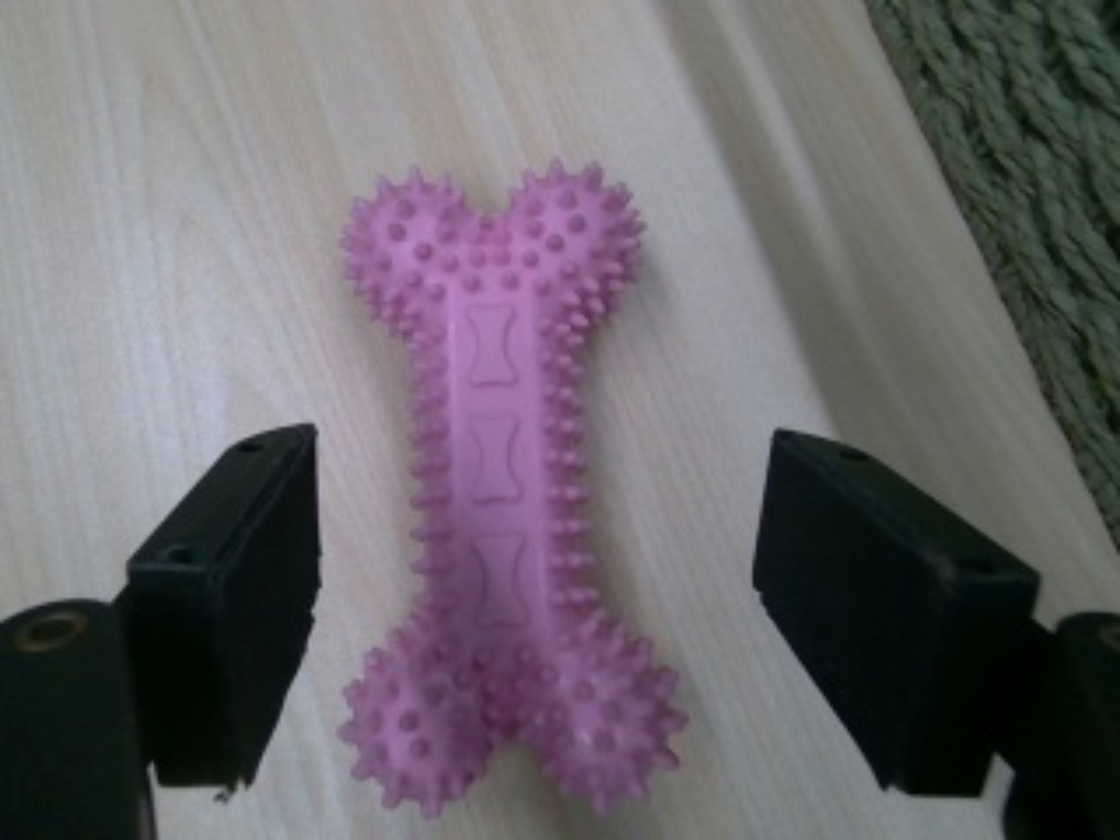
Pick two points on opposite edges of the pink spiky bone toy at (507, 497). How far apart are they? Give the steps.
Real size ≈ 9.3 cm
Edge pixels: (502, 216), (513, 737)
Apparent size = sqrt((513 - 502)^2 + (737 - 216)^2) = 521 px
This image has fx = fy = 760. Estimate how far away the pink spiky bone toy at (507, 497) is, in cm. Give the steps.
Distance from the camera = focal length * real size / apparent size = 760 * 9.3 / 521 = 13.6 cm
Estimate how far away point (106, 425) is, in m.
0.169
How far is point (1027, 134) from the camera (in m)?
0.143
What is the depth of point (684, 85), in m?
0.174
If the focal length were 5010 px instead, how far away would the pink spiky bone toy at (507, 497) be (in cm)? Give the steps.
Distance from the camera = focal length * real size / apparent size = 5010 * 9.3 / 521 = 89.4 cm
